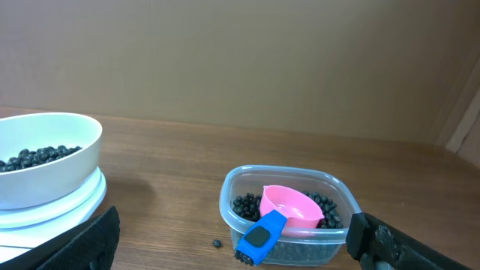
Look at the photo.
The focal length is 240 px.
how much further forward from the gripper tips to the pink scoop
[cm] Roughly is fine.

roughly 19 cm

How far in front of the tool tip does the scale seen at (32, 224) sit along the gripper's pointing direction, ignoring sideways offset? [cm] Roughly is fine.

roughly 13 cm

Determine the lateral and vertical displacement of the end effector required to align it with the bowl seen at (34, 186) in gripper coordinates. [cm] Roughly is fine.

22 cm to the left / 9 cm down

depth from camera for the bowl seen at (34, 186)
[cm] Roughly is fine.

roughly 26 cm

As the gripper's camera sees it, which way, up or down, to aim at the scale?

down

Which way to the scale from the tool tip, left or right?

left

